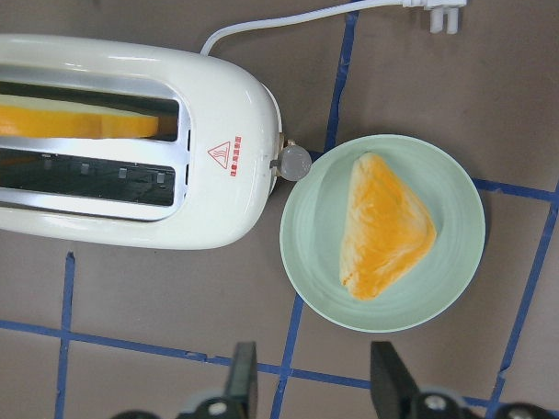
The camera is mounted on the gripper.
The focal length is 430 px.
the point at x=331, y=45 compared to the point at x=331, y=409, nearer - The point at x=331, y=45
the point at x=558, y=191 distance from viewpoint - 0.425m
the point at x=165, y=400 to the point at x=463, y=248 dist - 0.363m
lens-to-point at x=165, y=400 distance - 0.480m
